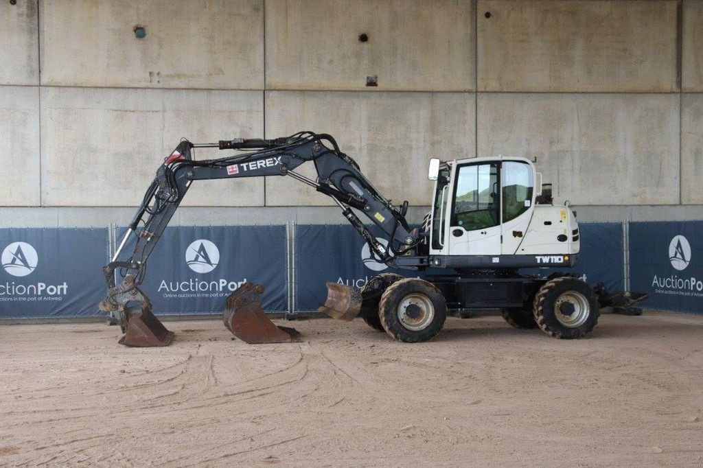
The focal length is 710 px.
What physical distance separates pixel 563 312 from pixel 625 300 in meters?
1.71

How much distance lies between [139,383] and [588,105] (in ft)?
42.2

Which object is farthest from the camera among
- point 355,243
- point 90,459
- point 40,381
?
point 355,243

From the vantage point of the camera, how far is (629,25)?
1734 cm

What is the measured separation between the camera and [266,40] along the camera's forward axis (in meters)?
16.4

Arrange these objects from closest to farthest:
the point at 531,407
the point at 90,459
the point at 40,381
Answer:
the point at 90,459 → the point at 531,407 → the point at 40,381

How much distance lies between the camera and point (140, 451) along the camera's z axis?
6.20 m

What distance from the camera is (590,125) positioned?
17.2m

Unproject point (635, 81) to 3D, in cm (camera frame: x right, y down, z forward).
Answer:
(692, -372, 1730)

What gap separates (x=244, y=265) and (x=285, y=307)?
129 centimetres

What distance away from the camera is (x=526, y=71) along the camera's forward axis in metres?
17.0

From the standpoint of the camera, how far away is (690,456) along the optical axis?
6.08 m

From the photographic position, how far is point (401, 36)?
55.3 ft

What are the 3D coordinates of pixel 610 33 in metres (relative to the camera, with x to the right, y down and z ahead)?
(6.33, -4.90, 17.33)

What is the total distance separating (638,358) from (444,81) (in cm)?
862

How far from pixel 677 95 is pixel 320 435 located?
47.4ft

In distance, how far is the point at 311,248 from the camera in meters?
15.6

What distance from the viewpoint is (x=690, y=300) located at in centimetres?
1510

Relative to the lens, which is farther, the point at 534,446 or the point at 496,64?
the point at 496,64

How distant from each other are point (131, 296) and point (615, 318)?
34.3 ft

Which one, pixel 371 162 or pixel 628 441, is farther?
pixel 371 162

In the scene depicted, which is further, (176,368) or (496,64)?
(496,64)

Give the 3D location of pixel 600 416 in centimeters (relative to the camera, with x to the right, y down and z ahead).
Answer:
(257, 189, 732)
